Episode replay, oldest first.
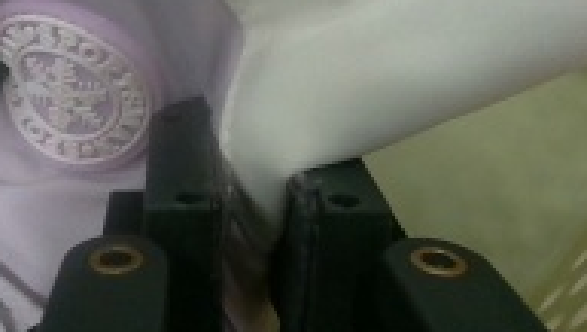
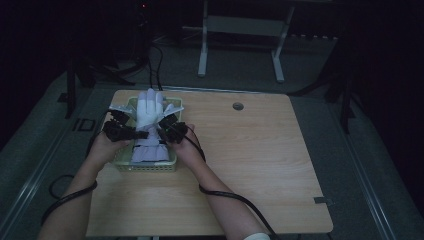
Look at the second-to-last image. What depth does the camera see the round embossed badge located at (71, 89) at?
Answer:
roughly 8.4 cm
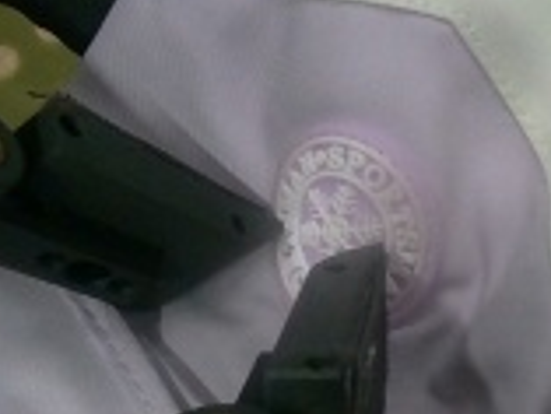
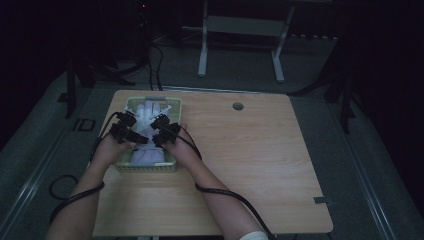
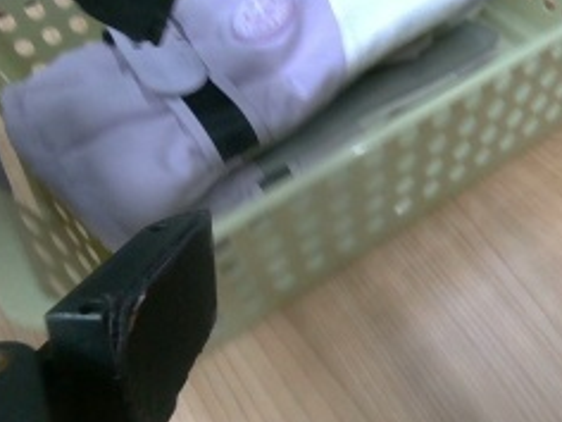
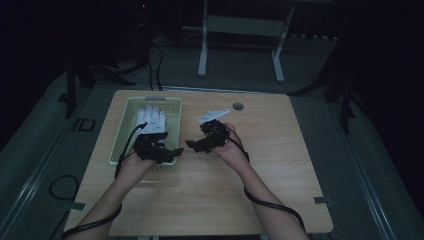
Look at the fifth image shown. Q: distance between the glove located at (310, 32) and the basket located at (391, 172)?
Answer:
roughly 7.4 cm
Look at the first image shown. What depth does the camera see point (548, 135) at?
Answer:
roughly 21.8 cm
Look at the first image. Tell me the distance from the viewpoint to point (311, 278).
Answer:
roughly 8.1 cm
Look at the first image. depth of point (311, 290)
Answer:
roughly 8.2 cm
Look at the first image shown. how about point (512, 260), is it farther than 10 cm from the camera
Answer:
yep
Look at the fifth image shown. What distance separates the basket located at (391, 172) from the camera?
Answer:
roughly 18.9 cm
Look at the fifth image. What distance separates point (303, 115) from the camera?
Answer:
roughly 21.4 cm
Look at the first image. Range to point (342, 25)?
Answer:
roughly 8.0 cm
